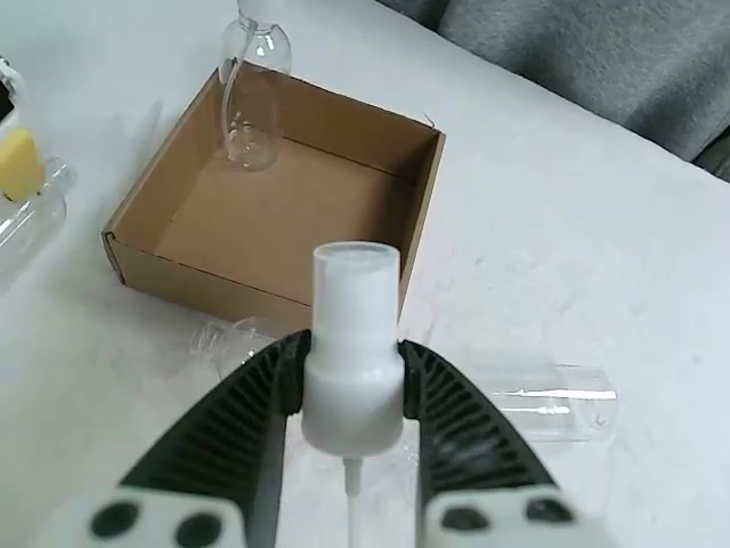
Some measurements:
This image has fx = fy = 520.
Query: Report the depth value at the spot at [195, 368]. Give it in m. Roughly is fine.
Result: 0.28 metres
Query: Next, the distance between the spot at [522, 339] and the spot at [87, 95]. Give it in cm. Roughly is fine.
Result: 34 centimetres
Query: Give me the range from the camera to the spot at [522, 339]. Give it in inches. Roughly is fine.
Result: 13 inches
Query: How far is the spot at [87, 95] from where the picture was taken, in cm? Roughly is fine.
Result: 37 centimetres
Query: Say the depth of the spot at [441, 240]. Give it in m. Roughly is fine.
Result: 0.36 metres
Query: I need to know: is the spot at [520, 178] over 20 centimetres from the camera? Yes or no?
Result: yes
